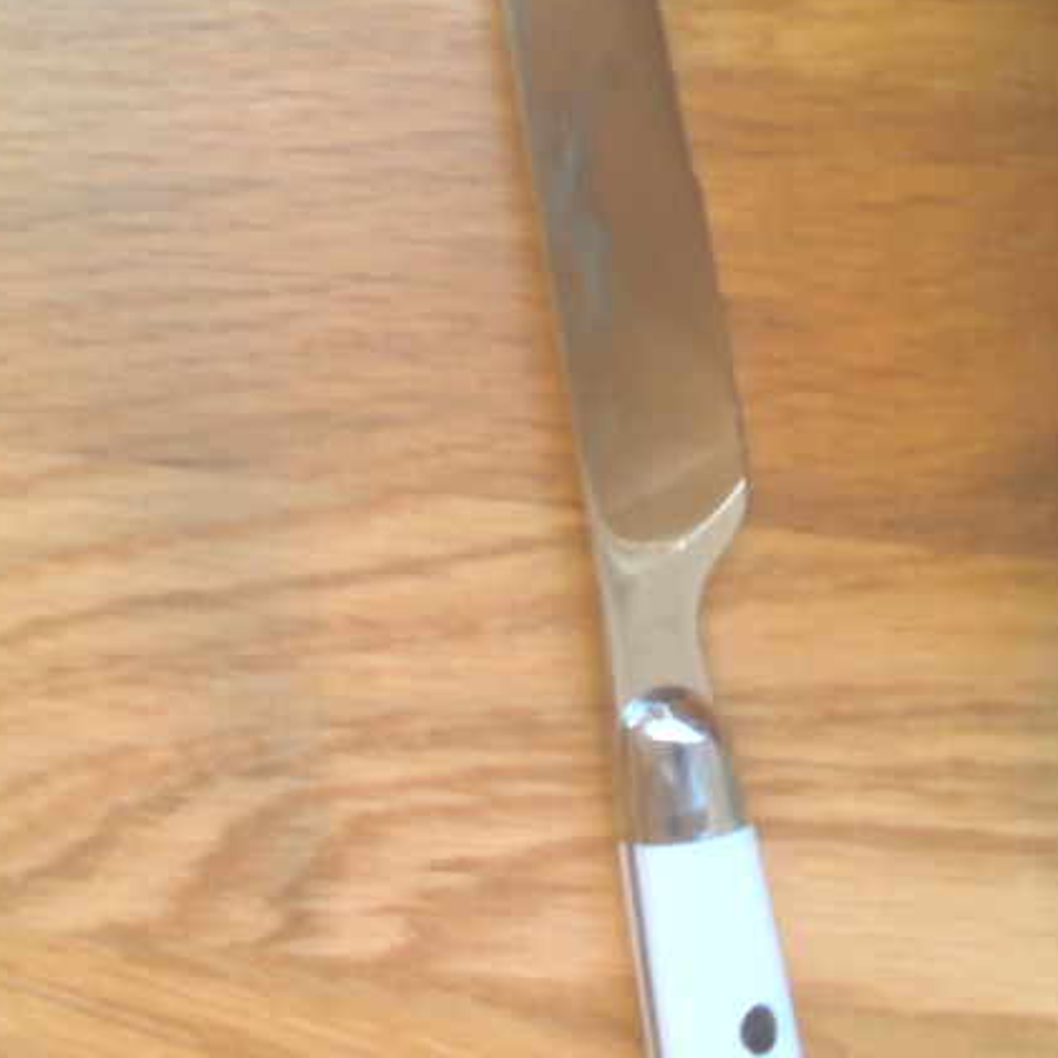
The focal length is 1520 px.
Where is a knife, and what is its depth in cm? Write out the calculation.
Position in the image: (615, 182)
Edges: (579, 461), (739, 439)
Size in pixels = sqrt((739 - 579)^2 + (461 - 439)^2) = 162 px
Actual size ≈ 1.7 cm
Depth = focal length * actual size / size in pixels = 1520 * 1.7 / 162 = 16.0 cm
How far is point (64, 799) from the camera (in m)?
0.158
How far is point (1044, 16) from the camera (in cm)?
16.2
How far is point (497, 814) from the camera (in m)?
0.159
